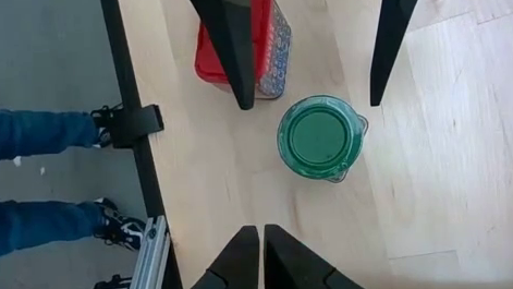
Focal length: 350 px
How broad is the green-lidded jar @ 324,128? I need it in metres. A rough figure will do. Close to 0.04 metres.
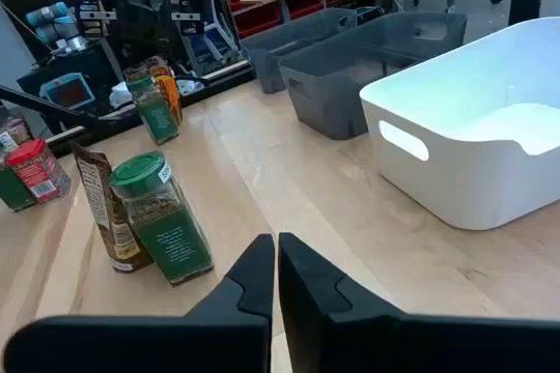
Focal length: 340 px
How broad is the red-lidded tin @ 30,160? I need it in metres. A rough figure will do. Close to 0.06 metres.
